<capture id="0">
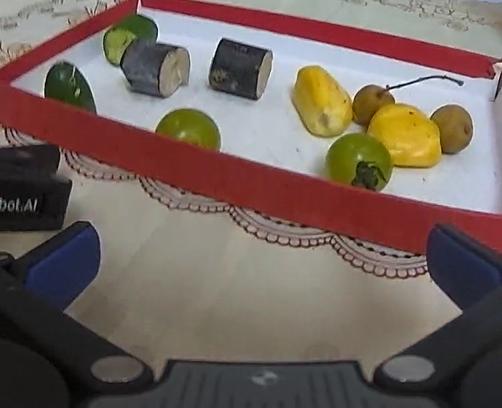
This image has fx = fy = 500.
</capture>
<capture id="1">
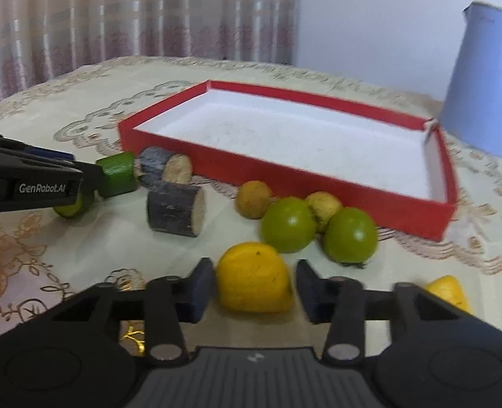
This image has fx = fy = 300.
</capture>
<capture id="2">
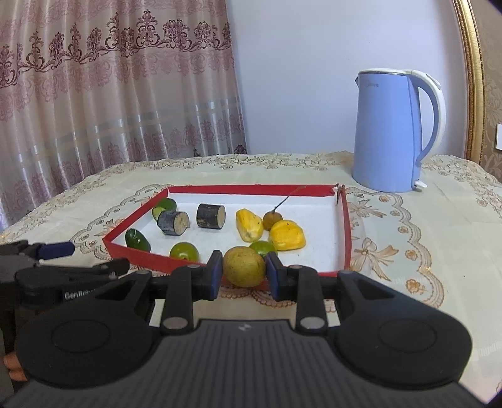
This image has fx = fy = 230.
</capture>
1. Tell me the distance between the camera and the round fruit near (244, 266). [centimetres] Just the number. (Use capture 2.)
12.9
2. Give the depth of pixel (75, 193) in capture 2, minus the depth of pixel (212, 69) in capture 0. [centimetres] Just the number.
30.0
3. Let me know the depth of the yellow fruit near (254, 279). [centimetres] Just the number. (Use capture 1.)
12.9
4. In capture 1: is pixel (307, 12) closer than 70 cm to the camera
Nope
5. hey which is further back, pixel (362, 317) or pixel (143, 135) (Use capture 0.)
pixel (143, 135)
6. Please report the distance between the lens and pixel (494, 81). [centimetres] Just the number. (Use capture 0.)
33.7
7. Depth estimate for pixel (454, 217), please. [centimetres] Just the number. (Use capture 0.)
20.4
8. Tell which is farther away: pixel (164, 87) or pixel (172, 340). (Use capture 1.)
pixel (164, 87)
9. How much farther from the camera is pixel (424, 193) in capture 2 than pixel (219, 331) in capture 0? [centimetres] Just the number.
16.0
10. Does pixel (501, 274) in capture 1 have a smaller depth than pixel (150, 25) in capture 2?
Yep
